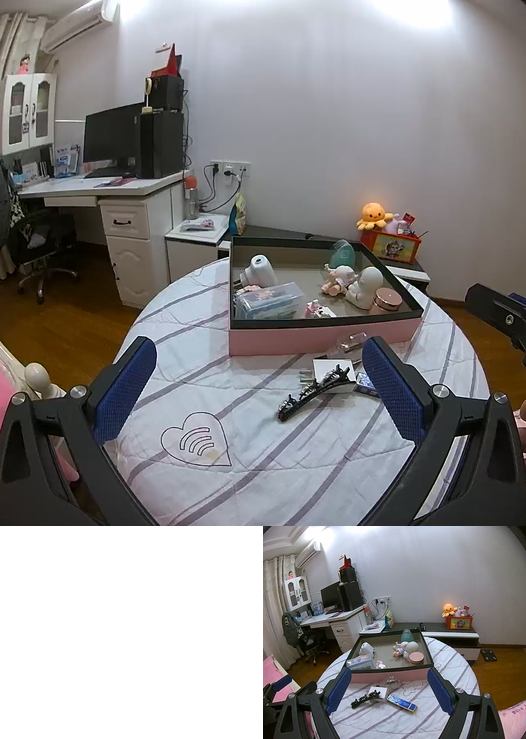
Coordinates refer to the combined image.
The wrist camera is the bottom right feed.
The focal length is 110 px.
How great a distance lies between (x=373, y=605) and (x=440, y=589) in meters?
0.96

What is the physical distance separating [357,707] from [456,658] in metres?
0.36

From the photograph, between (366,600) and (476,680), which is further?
(366,600)

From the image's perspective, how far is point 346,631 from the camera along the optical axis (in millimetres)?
1218

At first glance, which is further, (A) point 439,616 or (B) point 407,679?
(A) point 439,616

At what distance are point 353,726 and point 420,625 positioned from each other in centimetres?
130.5

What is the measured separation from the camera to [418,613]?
4.730ft

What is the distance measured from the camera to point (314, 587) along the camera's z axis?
1.70 m

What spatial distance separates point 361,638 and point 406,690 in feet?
1.07

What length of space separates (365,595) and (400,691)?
4.956 ft

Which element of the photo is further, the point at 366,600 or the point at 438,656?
the point at 366,600

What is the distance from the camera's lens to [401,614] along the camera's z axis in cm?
151.5

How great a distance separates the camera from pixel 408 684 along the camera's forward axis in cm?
29.2

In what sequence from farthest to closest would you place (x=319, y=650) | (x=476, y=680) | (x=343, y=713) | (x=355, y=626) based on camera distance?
(x=319, y=650), (x=355, y=626), (x=476, y=680), (x=343, y=713)

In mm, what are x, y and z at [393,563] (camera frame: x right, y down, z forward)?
(-1, -893, 1220)

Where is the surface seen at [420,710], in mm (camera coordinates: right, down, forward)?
(65, 184, 210)

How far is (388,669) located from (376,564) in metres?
1.44

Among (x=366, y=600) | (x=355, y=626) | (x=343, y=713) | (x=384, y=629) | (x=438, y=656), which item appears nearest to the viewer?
(x=343, y=713)

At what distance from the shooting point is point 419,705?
22.3 cm

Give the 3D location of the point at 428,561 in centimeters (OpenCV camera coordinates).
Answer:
(42.7, -87.5, 109.5)

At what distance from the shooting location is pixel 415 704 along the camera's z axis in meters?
0.23

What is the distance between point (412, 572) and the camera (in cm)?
121.6

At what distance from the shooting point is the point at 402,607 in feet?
4.82
